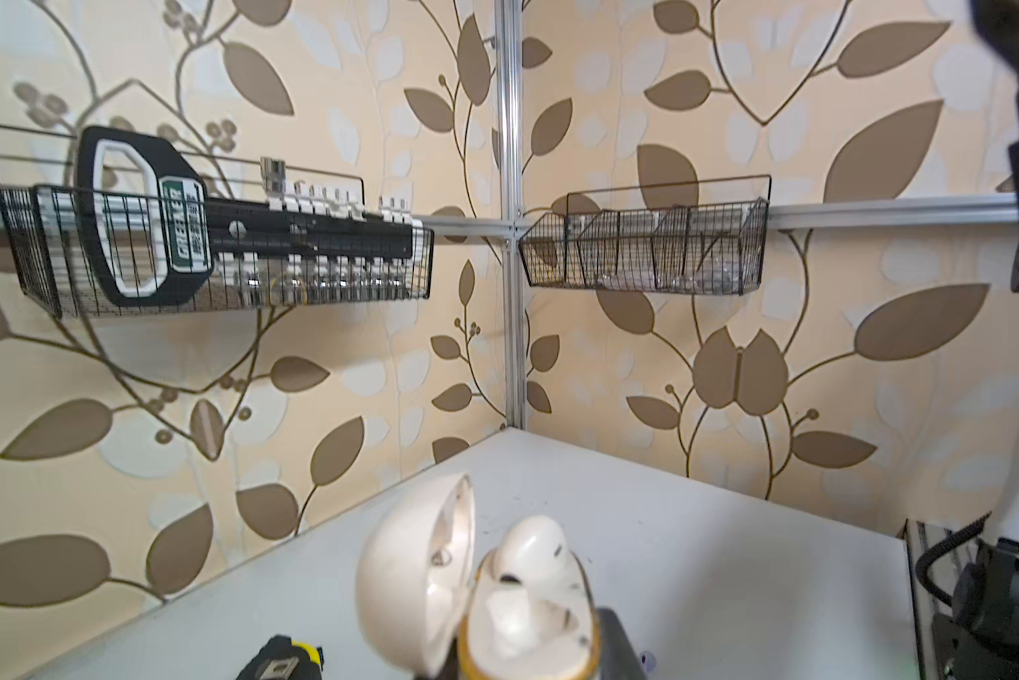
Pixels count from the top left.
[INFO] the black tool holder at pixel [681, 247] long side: 447 mm
